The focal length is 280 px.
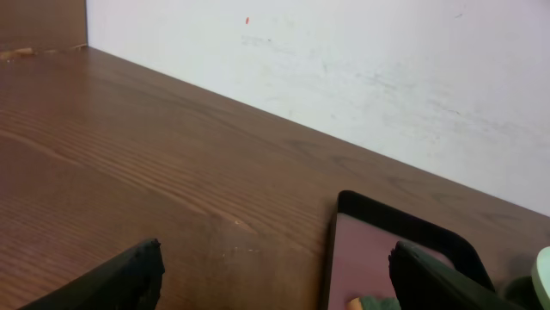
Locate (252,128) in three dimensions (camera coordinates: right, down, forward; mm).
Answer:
(-48, -51, 531)

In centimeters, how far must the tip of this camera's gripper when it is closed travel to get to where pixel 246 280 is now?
19.7

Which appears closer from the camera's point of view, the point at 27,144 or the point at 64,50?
the point at 27,144

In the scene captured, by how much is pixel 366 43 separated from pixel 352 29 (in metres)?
0.04

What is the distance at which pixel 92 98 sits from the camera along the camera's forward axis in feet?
1.49

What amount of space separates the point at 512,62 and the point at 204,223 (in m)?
0.58

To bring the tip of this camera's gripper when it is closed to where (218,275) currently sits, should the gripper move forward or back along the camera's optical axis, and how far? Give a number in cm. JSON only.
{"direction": "forward", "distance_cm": 17.0}

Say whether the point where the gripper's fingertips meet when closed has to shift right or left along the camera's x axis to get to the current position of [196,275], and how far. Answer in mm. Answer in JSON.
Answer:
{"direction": "left", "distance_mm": 74}

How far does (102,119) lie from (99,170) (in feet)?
0.41

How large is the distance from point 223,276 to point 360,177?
1.039 ft

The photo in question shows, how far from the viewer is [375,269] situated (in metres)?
0.33

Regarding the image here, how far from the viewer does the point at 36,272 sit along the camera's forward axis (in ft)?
0.72

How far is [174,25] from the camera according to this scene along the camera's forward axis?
0.56 metres

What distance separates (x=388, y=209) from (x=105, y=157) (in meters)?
0.37

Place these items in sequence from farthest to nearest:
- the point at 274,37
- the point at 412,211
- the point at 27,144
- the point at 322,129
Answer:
the point at 322,129 > the point at 274,37 > the point at 412,211 > the point at 27,144

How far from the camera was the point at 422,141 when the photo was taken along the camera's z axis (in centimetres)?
58.6

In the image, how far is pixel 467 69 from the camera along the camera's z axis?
0.51m

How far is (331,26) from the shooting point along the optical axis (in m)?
0.51

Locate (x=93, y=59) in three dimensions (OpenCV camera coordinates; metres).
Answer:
(-0.385, -0.200, 0.578)

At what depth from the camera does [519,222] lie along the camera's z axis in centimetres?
54.4

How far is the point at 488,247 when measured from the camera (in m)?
0.44

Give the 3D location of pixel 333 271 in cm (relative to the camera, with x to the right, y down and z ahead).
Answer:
(6.2, 12.7, 30.5)

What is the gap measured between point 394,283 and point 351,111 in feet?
1.71

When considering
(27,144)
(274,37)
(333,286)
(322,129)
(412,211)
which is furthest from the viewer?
(322,129)

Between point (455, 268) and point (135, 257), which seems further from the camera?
point (455, 268)

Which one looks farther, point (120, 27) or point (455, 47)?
point (120, 27)

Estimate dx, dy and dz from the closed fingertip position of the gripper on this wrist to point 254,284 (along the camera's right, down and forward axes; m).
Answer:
(-0.021, 0.091, 0.174)
